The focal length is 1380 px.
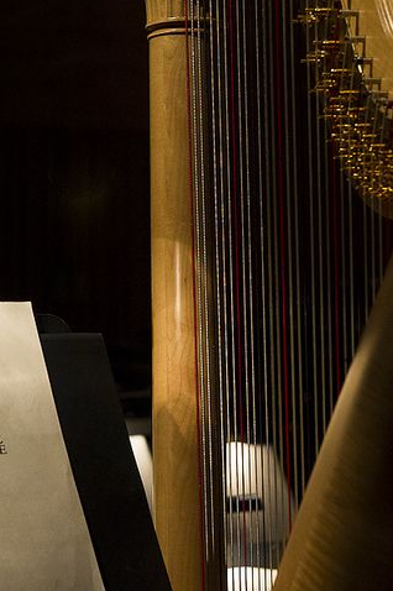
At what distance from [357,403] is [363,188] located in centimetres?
48

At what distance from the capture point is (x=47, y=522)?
1.22m

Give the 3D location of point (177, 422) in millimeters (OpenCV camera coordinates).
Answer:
(-25, 164, 1808)

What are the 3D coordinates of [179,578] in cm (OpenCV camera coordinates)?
(-2, 36, 181)

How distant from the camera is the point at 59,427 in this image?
4.18 feet

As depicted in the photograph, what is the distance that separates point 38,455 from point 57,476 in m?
0.03

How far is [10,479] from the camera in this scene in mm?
1218

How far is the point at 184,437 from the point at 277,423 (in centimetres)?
12

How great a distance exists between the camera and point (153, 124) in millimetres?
1815

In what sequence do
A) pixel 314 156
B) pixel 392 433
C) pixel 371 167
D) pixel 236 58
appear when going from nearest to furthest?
pixel 392 433
pixel 371 167
pixel 236 58
pixel 314 156

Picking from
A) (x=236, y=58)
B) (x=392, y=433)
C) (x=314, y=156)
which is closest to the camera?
(x=392, y=433)

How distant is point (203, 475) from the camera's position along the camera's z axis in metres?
1.81

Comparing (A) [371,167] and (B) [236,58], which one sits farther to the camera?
(B) [236,58]

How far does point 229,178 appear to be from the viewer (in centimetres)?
180

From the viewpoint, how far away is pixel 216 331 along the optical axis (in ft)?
5.98

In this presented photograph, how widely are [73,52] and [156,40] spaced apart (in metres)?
2.27

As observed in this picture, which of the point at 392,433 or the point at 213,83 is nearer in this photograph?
the point at 392,433

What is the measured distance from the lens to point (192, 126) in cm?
179

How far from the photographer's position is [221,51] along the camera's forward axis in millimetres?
1822

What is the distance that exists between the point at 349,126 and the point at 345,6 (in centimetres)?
12

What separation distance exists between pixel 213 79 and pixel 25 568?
80 centimetres

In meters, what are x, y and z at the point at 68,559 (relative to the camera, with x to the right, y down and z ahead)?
(-0.11, 0.23, 1.22)

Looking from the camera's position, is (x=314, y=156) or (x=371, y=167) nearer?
(x=371, y=167)
